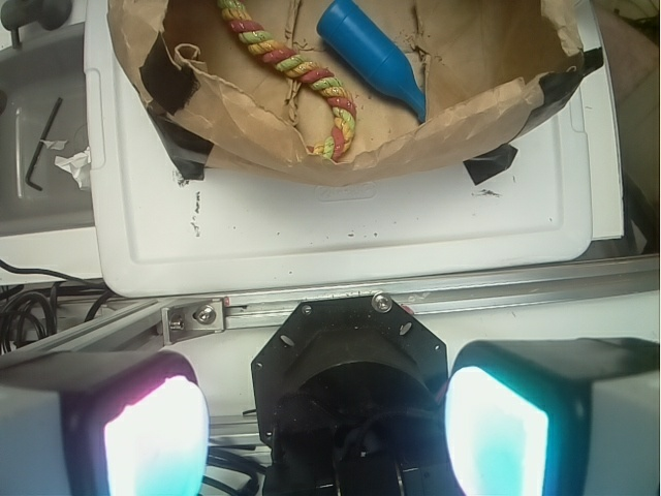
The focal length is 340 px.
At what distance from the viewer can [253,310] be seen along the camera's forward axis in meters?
0.297

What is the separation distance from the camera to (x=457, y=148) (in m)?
0.166

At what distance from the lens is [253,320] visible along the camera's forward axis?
29.6 centimetres

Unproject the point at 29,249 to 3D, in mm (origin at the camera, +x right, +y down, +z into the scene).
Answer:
(-308, -4, 347)

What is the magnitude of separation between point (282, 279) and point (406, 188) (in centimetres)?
12.8

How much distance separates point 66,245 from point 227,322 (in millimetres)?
199

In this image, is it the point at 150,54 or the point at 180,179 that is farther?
the point at 180,179

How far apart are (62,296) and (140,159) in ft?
0.558

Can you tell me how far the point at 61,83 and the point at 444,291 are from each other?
1.664ft

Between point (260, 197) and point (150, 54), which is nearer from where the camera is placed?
point (150, 54)

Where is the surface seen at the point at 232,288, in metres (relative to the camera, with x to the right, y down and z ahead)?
(-0.070, 0.031, 0.294)

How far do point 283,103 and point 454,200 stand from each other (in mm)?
163

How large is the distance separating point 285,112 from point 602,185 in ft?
0.905

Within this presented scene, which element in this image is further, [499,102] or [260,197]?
[260,197]

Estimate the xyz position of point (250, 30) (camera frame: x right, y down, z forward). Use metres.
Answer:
(-0.049, -0.172, 0.255)

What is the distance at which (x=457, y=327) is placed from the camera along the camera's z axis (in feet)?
0.937

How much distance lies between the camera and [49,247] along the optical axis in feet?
1.129

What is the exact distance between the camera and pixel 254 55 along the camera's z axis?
0.865ft

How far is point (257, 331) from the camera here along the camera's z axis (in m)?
0.302

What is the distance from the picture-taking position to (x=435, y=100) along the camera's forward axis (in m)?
0.262

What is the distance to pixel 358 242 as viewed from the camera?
286 mm
